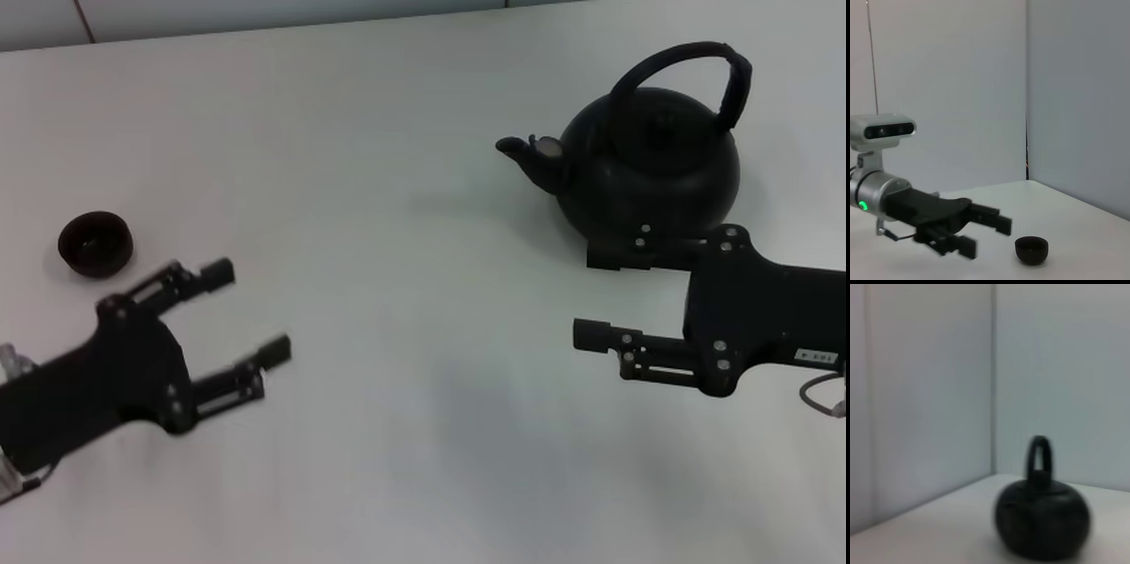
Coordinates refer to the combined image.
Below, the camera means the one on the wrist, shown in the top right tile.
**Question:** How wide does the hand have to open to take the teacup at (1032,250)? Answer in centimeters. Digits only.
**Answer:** 4.7

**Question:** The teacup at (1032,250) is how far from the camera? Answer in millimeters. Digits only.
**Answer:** 510

